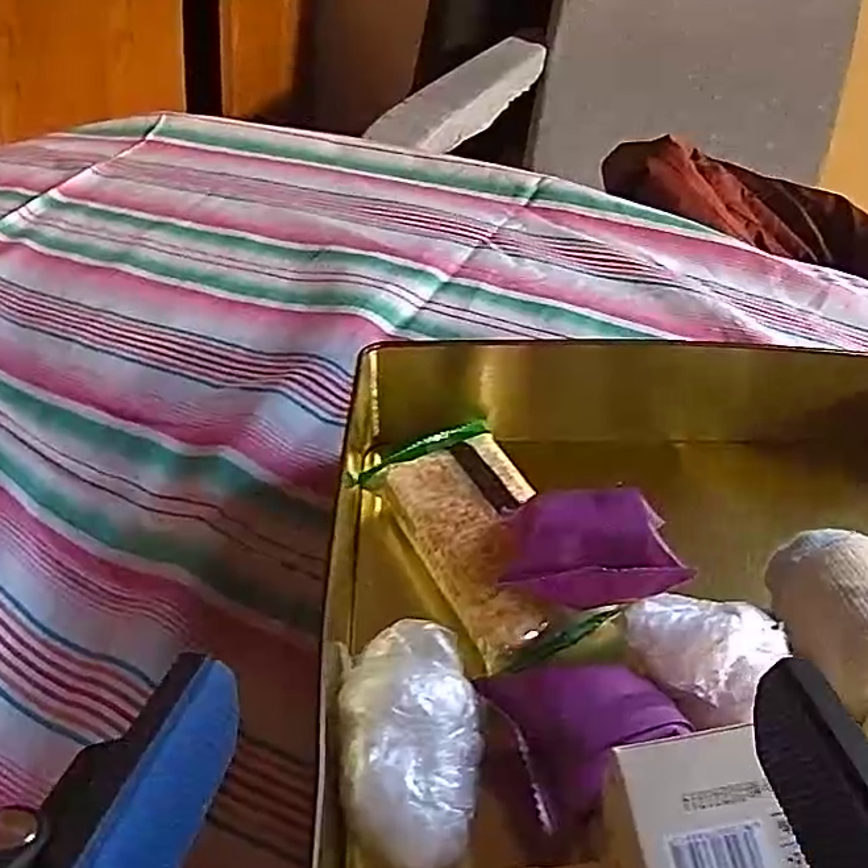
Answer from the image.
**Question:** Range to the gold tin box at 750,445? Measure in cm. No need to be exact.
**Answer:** 36

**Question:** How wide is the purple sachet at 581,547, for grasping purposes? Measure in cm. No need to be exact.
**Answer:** 5

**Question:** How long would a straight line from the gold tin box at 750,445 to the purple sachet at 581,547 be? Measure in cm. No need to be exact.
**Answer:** 16

